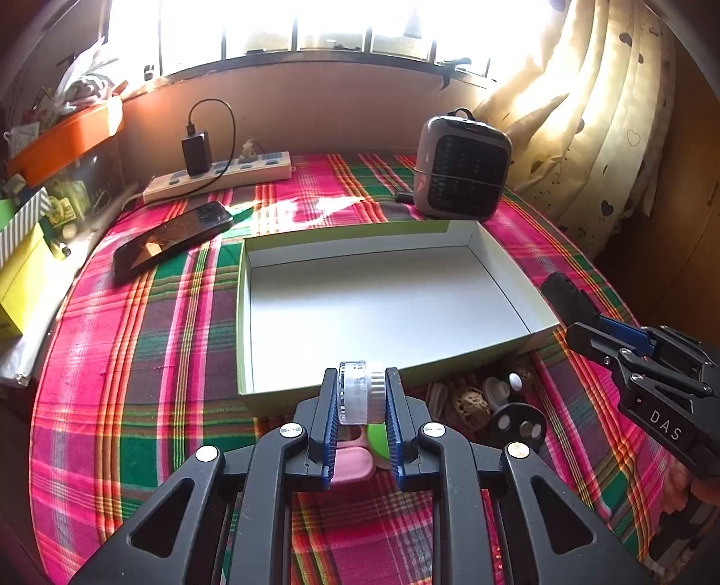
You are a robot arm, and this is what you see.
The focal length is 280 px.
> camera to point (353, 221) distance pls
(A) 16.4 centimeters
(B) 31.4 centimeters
(B) 31.4 centimeters
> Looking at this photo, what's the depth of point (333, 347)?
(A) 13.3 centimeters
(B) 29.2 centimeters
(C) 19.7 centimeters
(C) 19.7 centimeters
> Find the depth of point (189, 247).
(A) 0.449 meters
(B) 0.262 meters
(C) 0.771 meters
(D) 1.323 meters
(B) 0.262 meters
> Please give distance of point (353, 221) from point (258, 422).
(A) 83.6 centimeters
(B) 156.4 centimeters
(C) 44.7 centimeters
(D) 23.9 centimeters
(D) 23.9 centimeters
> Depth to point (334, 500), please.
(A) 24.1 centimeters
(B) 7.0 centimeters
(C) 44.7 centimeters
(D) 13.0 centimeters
(D) 13.0 centimeters
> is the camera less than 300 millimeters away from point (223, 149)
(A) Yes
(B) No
(B) No
